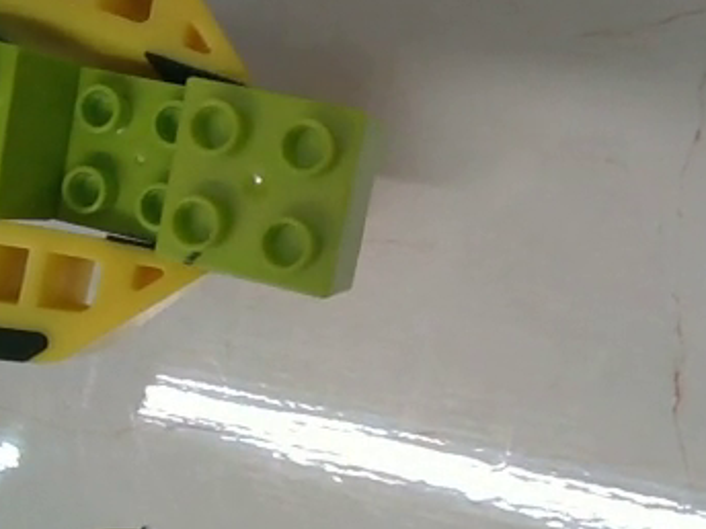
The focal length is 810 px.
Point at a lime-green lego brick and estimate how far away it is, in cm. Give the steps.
Position in the image: (124, 117)
Edge pixels: (104, 231), (134, 78)
Apparent size = sqrt((134 - 104)^2 + (231 - 78)^2) = 156 px
Real size: about 3.0 cm
Distance = focal length * real size / apparent size = 810 * 3.0 / 156 = 15.6 cm
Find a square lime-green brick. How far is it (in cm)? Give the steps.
Position in the image: (269, 181)
Edge pixels: (172, 168), (365, 209)
Apparent size = sqrt((365 - 172)^2 + (209 - 168)^2) = 197 px
Real size: about 3.4 cm
Distance = focal length * real size / apparent size = 810 * 3.4 / 197 = 14.0 cm
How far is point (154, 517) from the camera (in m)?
0.29
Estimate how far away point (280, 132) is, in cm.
13.6
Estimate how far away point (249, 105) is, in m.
0.14
